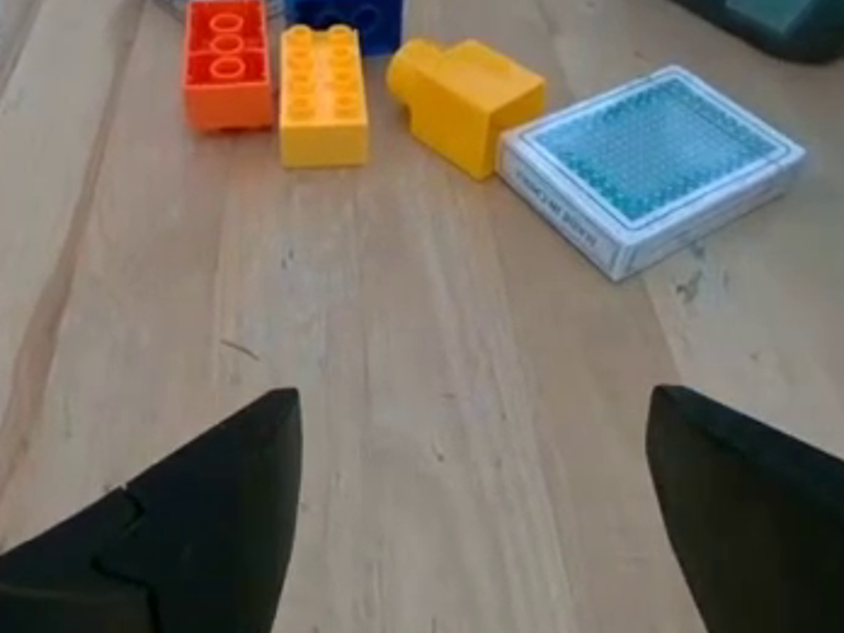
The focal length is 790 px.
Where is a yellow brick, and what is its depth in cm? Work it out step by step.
Position in the image: (464, 100)
Endpoints: (426, 147), (492, 48)
Span in the image = √((492 - 426)² + (147 - 48)²) = 119 px
True span ≈ 4.4 cm
Distance = focal length × true span / span in the image = 790 × 4.4 / 119 = 29.2 cm
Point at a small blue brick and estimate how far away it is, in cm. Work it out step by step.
Position in the image: (343, 3)
Endpoints: (284, 12), (403, 12)
Span in the image = 403 - 284 = 119 px
True span ≈ 5.1 cm
Distance = focal length × true span / span in the image = 790 × 5.1 / 119 = 33.9 cm
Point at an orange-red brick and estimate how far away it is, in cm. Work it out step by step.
Position in the image: (224, 59)
Endpoints: (185, 65), (267, 65)
Span in the image = 267 - 185 = 82 px
True span ≈ 3.1 cm
Distance = focal length × true span / span in the image = 790 × 3.1 / 82 = 29.9 cm
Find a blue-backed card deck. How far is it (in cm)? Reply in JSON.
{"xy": [651, 168], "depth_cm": 27.2}
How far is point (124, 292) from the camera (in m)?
0.251
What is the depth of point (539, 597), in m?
0.191
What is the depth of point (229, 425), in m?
0.091
